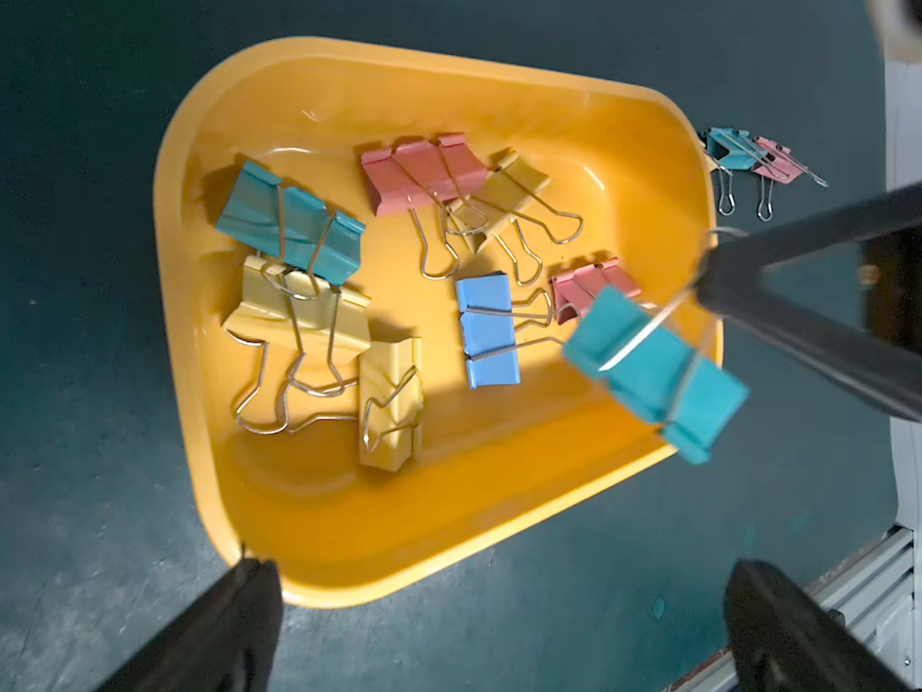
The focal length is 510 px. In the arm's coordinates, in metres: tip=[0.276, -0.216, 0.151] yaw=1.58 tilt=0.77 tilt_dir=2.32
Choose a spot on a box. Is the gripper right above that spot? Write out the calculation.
Box: at (274, 492)
Going straight down, the gripper lands at: (309, 442)
Gap right in the picture ≈ -0.014 m
Gap up in the picture ≈ -0.015 m
Picture right, in the arm's axes = (cos(yaw), sin(yaw)) = (cos(1.58), sin(1.58)) = (-0.009, 1.000)
Picture up, in the arm's axes = (-sin(yaw), cos(yaw)) = (-1.000, -0.009)
Move = gap right × picture right + gap up × picture up = -0.014 × (-0.009, 1.000) + (-0.015) × (-1.000, -0.009) = (0.015, -0.014) m
Goal = tip + move = (0.276, -0.216) + (0.015, -0.014) = (0.291, -0.230) m
Distance to move = √(0.015² + (-0.014)²) = 0.021 m
Lined up (within 0.02 m)? 0.021 ≥ 0.02, so no
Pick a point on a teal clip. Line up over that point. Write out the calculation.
Teal clip: at (654, 367)
Going straight down, the gripper lands at: (309, 442)
Gap right in the picture ≈ 0.056 m
Gap up in the picture ≈ 0.035 m
Picture right, in the arm's axes = (cos(yaw), sin(yaw)) = (cos(1.58), sin(1.58)) = (-0.009, 1.000)
Picture up, in the arm's axes = (-sin(yaw), cos(yaw)) = (-1.000, -0.009)
Move = gap right × picture right + gap up × picture up = 0.056 × (-0.009, 1.000) + 0.035 × (-1.000, -0.009) = (-0.036, 0.056) m
Goal = tip + move = (0.276, -0.216) + (-0.036, 0.056) = (0.240, -0.160) m
Distance to move = √((-0.036)² + 0.056²) = 0.067 m
Lined up already (within 0.02 m)? 0.067 ≥ 0.02, so no
